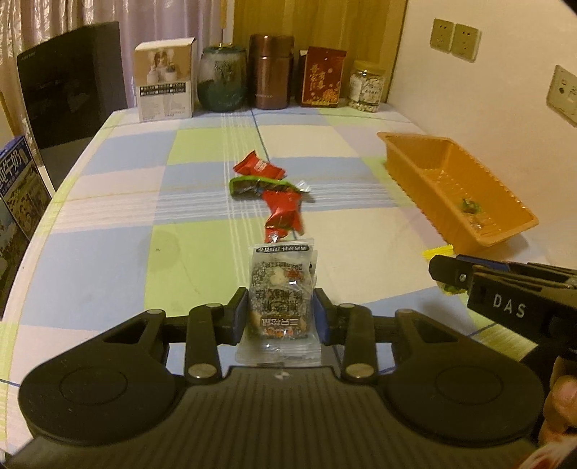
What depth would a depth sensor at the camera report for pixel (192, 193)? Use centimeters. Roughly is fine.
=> Depth: 37 centimetres.
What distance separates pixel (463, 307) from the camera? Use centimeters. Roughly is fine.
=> 26 centimetres, roughly.
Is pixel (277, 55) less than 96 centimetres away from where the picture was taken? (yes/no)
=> yes
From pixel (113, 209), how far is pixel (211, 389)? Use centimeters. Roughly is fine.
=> Best guess: 37 centimetres.
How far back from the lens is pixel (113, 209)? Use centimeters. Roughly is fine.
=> Approximately 33 centimetres.
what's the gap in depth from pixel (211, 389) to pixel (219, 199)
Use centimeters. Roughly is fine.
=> Estimated 31 centimetres.
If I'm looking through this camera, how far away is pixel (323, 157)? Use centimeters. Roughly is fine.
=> It's about 48 centimetres away.
